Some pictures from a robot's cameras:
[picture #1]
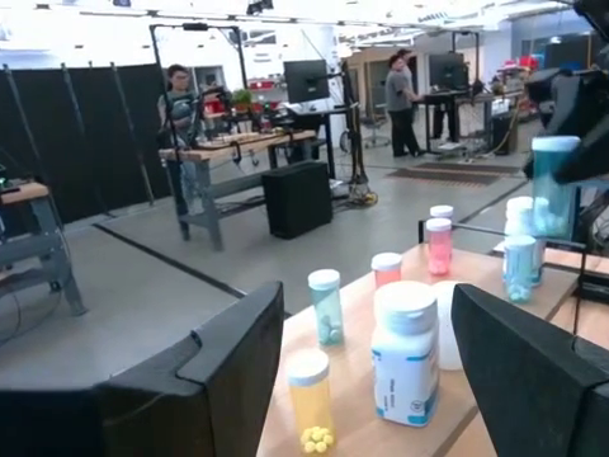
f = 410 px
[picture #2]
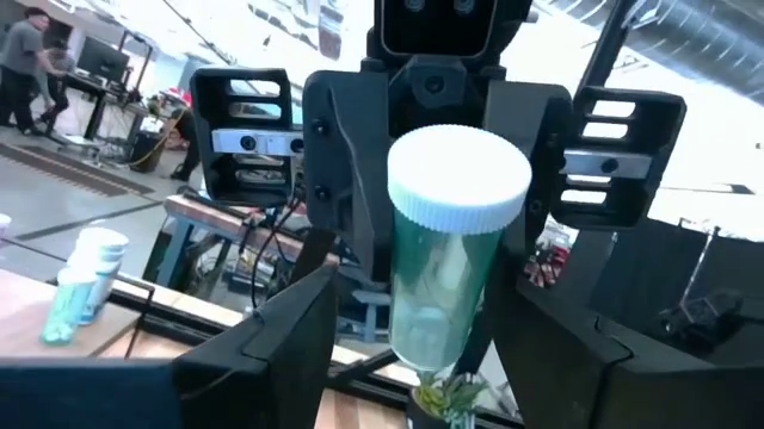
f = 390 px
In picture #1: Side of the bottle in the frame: right.
